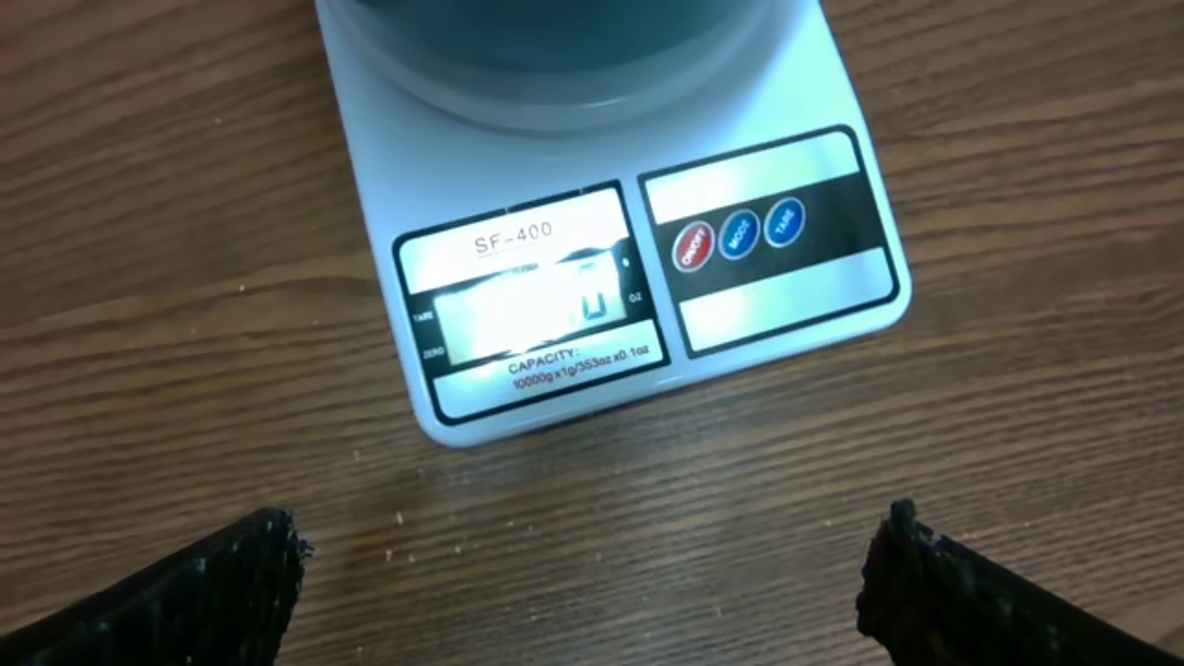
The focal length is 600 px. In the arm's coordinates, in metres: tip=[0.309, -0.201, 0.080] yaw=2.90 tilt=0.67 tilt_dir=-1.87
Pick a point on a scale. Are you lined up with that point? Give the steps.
Scale: at (631, 224)
Spot straight below the gripper: (577, 506)
Offset right in the image ≈ 0.015 m
Offset up in the image ≈ 0.081 m
Image right, in the arm's axes = (cos(yaw), sin(yaw)) = (cos(2.90), sin(2.90)) = (-0.971, 0.239)
Image up, in the arm's axes = (-sin(yaw), cos(yaw)) = (-0.239, -0.971)
Move = offset right · image right + offset up · image up = 0.015 · (-0.971, 0.239) + 0.081 · (-0.239, -0.971) = (-0.034, -0.075) m
New position = tip + move = (0.309, -0.201) + (-0.034, -0.075) = (0.275, -0.276) m
Length of the move = √((-0.034)² + (-0.075)²) = 0.082 m
Lined up (within 0.02 m)? 0.082 ≥ 0.02, so no
